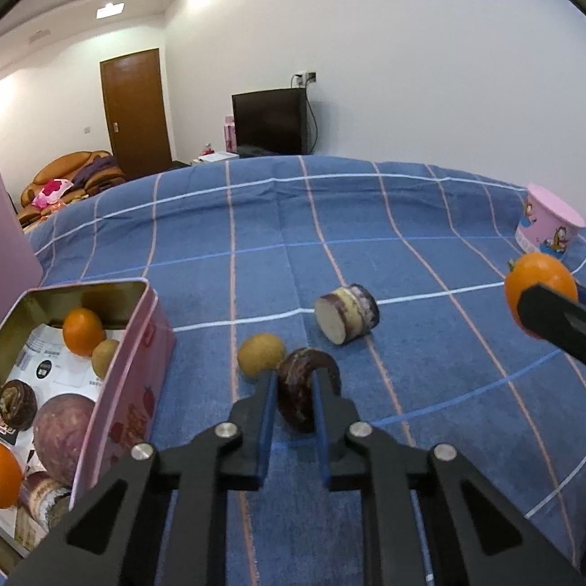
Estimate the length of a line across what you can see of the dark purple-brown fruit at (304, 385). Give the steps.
Physical span ≈ 3.6 cm
Opposite edges: (283, 417), (327, 353)
Span in the image = √((327 - 283)² + (417 - 353)²) = 78 px
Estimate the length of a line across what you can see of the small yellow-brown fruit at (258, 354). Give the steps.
Physical span ≈ 2.9 cm
Opposite edges: (239, 367), (281, 340)
Span in the image = √((281 - 239)² + (367 - 340)²) = 50 px
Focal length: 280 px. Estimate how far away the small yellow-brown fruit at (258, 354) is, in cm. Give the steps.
Depth = focal length · physical span / span in the image = 280 · 2.9 / 50 = 16.2 cm
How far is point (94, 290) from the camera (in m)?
0.158
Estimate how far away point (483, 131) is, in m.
0.676
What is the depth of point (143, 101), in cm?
266.8
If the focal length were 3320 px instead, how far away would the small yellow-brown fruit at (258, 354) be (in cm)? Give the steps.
Depth = focal length · physical span / span in the image = 3320 · 2.9 / 50 = 192.6 cm
